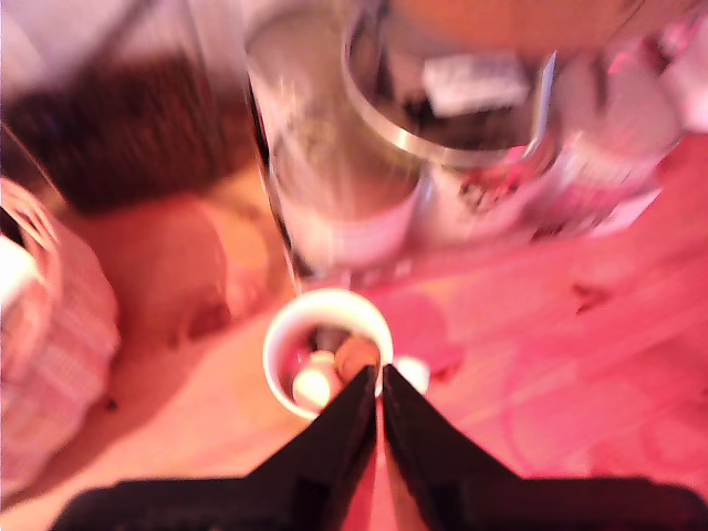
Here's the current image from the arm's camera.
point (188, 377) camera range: 38.3 centimeters
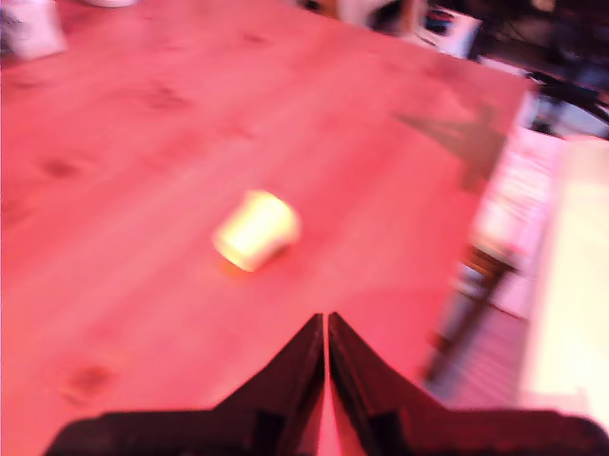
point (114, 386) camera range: 21.3 centimeters
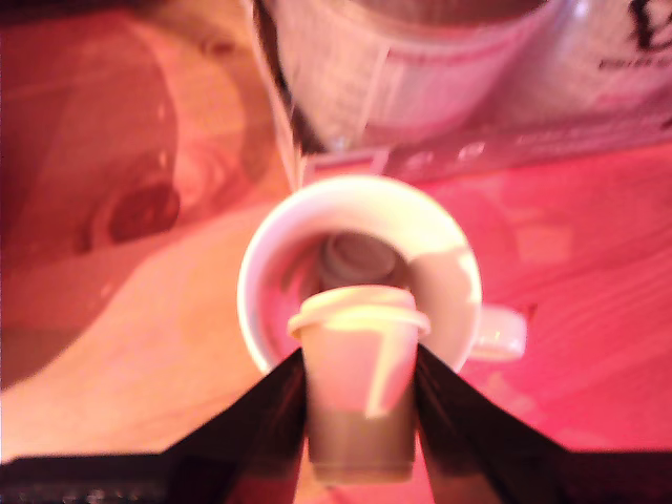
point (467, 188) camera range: 26.0 centimeters
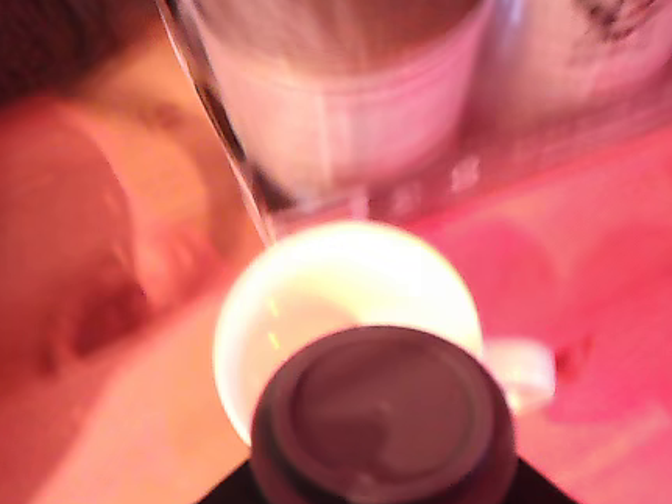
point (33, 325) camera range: 30.3 centimeters
